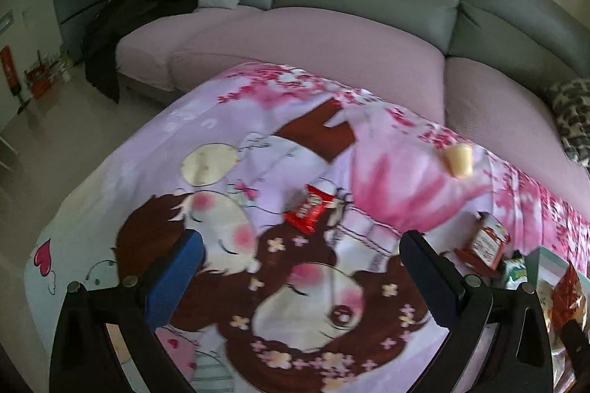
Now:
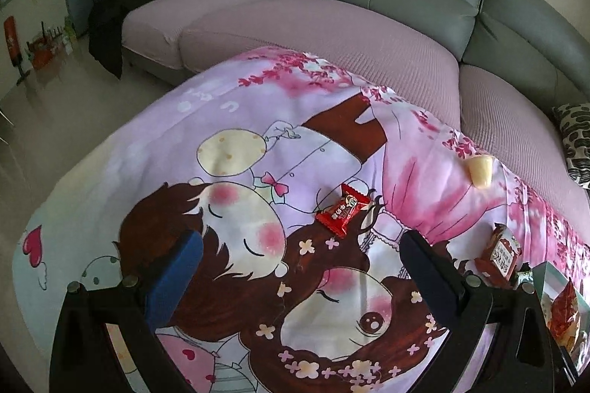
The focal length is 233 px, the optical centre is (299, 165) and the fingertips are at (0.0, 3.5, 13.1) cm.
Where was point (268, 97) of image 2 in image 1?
[244, 111]
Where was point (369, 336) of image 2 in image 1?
[340, 329]
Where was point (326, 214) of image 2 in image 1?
[293, 213]
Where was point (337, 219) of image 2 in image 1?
[303, 218]
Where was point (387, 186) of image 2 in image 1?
[356, 184]
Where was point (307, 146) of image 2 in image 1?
[277, 153]
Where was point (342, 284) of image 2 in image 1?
[310, 278]
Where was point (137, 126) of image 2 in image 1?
[130, 147]
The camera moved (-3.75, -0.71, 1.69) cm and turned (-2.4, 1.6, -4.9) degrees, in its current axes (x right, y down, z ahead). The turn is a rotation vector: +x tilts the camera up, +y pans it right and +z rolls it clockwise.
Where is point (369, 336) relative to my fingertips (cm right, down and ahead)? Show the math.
Same point in image 1: (340, 329)
Lens distortion: too large to triangulate
Estimated depth ≈ 14.0 cm
Right of the camera ≈ 5.5 cm
Down from the camera ≈ 13.4 cm
Offset = (right, down, depth) - fingertips = (5.5, 13.4, 14.0) - (0.0, 3.5, 13.1) = (5.5, 9.9, 0.9) cm
Between the fingers? no
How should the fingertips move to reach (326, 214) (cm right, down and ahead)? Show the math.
Same point in image 1: (293, 213)
Lens distortion: small
Corrected for the turn = (293, 213) rotated by (2.4, -1.6, 4.9) degrees = (283, 202)
Disparity in x = 283 - 326 = -43 px
Pixels from centre = 283 - 299 = -16 px
Depth = (focal length * move right - pixels from centre * move ahead) / disparity = (233 * (-3.75) - (-16) * 1.69) / (-43) = (-873.75 - (-27.04)) / (-43) = -846.71 / (-43) = 19.7 cm
Right of the camera = (x - centre x) * depth / focal length = (326 - 299) * 19.7 / 233 = 2.3 cm
Down from the camera = (y - centre y) * depth / focal length = (214 - 165) * 19.7 / 233 = 4.1 cm
Offset = (right, down, depth) - fingertips = (2.3, 4.1, 19.7) - (0.0, 3.5, 13.1) = (2.3, 0.6, 6.6) cm
Between the fingers? no
